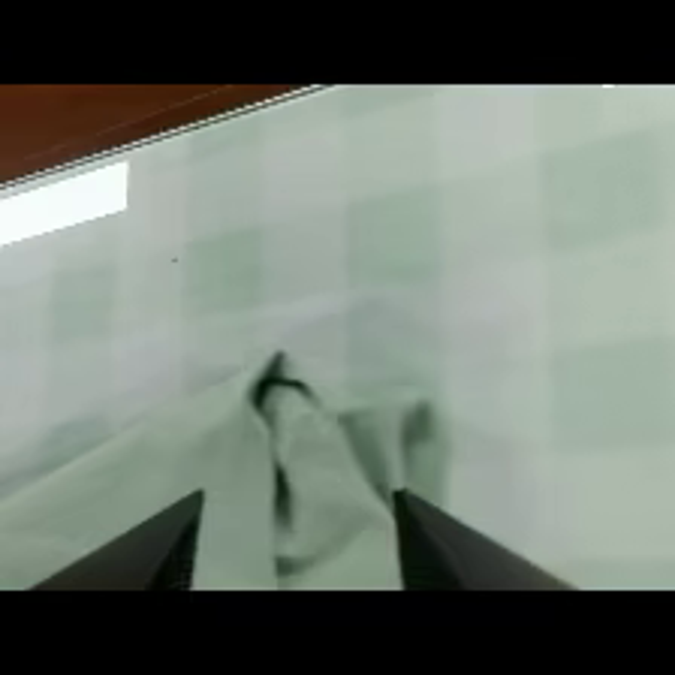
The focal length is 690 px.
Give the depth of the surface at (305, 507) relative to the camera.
Maybe 29.0 centimetres.
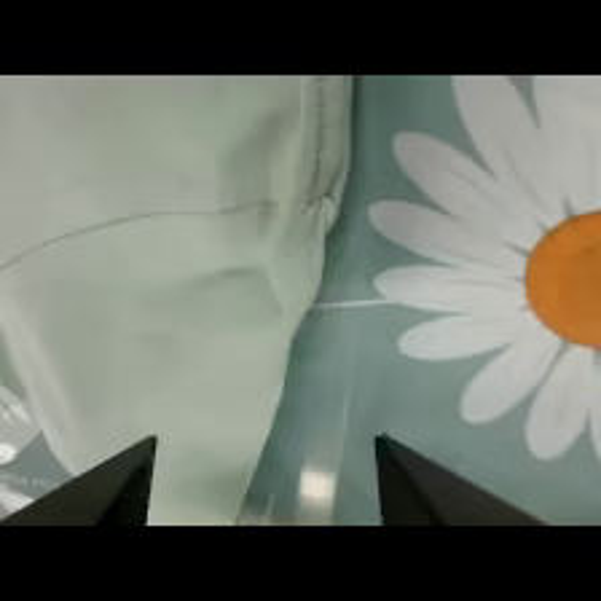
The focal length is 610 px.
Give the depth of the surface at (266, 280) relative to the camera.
Maybe 19.9 centimetres.
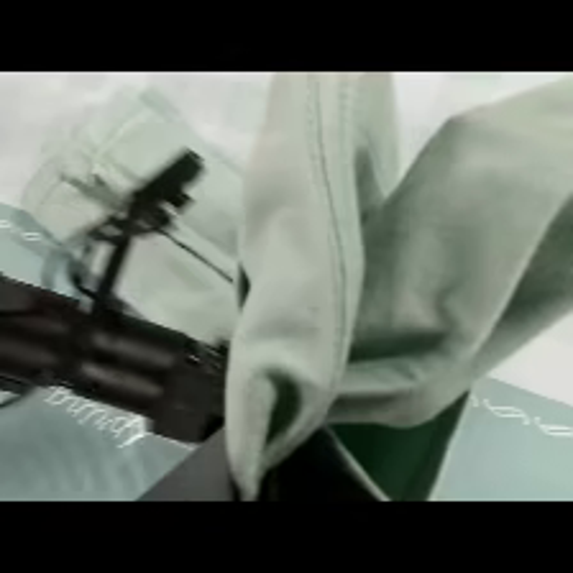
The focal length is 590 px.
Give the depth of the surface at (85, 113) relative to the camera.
Maybe 52.7 centimetres.
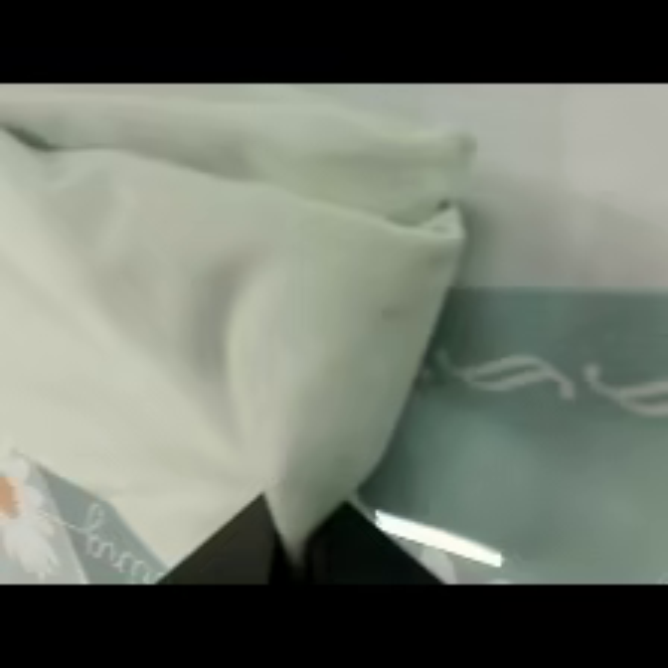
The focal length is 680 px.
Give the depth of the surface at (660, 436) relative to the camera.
Maybe 13.4 centimetres.
